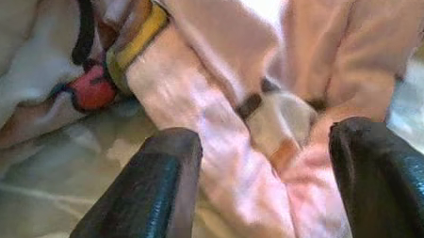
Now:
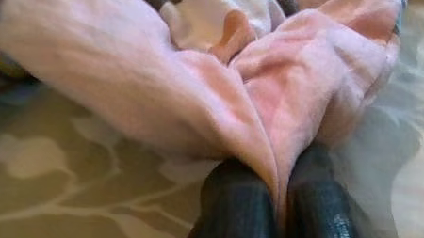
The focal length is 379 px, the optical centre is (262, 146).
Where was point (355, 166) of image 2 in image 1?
hidden
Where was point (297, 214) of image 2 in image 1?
on the gripper
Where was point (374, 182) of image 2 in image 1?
hidden
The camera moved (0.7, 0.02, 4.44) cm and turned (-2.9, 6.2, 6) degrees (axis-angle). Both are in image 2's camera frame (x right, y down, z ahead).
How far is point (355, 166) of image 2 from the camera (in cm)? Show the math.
Same point in image 1: hidden, so can't triangulate
Estimated depth ≈ 16.4 cm
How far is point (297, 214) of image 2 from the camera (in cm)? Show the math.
Same point in image 1: it moves with the camera, so can't triangulate
Estimated depth ≈ 6.7 cm
